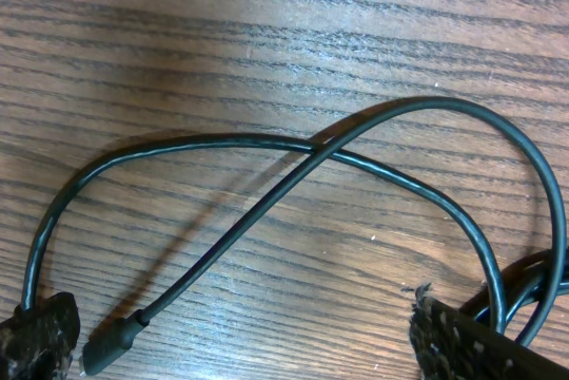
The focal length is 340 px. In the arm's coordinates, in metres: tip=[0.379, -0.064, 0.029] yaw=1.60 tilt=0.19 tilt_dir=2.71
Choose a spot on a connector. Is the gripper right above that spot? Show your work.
Connector: at (110, 344)
Spot straight below the gripper: (237, 254)
Gap right in the picture ≈ -0.048 m
Gap up in the picture ≈ -0.035 m
Picture right, in the arm's axes = (cos(yaw), sin(yaw)) = (cos(1.60), sin(1.60)) = (-0.029, 1.000)
Picture up, in the arm's axes = (-sin(yaw), cos(yaw)) = (-1.000, -0.029)
Move = gap right * picture right + gap up * picture up = -0.048 * (-0.029, 1.000) + (-0.035) * (-1.000, -0.029) = (0.036, -0.047) m
Target = tip + move = (0.379, -0.064) + (0.036, -0.047) = (0.415, -0.111) m
Length of the move = sqrt(0.036^2 + (-0.047)^2) = 0.059 m
Lined up (within 0.02 m)? 0.059 >= 0.02, so no
